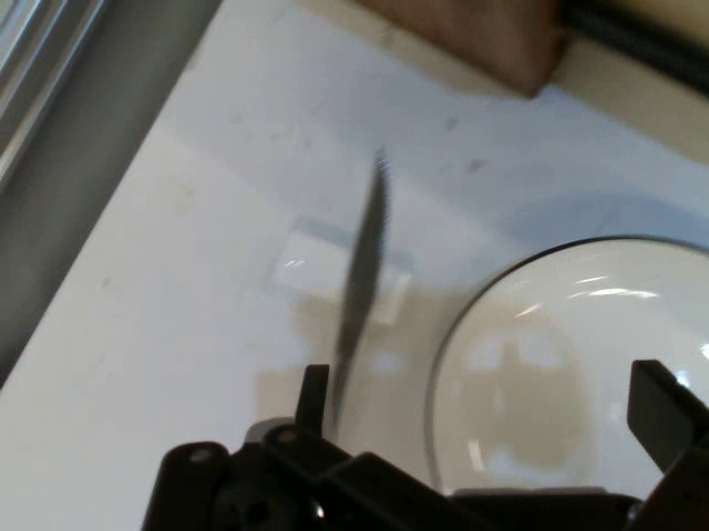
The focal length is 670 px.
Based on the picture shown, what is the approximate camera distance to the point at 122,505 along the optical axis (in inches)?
15.57

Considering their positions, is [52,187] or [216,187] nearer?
[216,187]

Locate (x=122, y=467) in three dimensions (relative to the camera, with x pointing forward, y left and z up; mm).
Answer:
(398, 137, -120)

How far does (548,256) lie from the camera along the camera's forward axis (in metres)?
0.32

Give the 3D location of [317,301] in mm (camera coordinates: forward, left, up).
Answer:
(380, 22, -21)

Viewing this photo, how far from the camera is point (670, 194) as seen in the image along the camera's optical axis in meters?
0.34

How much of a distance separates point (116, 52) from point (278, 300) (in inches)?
9.19

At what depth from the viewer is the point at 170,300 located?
0.40 m

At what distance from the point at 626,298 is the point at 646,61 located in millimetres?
111

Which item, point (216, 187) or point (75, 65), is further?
point (75, 65)

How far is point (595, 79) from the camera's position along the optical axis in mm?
357

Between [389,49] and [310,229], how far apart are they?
0.11 metres

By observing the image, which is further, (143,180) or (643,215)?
(143,180)

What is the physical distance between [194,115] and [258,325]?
138 mm

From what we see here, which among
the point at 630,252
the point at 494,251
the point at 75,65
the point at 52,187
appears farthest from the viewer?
the point at 52,187

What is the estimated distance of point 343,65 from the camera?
1.295 feet

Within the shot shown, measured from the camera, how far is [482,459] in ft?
1.12

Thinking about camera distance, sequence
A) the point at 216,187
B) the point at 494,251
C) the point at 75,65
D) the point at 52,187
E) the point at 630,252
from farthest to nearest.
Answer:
1. the point at 52,187
2. the point at 75,65
3. the point at 216,187
4. the point at 494,251
5. the point at 630,252

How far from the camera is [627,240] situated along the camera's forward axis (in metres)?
0.32

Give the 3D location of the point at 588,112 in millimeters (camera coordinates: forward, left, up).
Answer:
(356, -123, 81)

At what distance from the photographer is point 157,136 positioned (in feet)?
1.38

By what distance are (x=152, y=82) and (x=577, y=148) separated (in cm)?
30.1

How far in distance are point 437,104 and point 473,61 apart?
30 millimetres
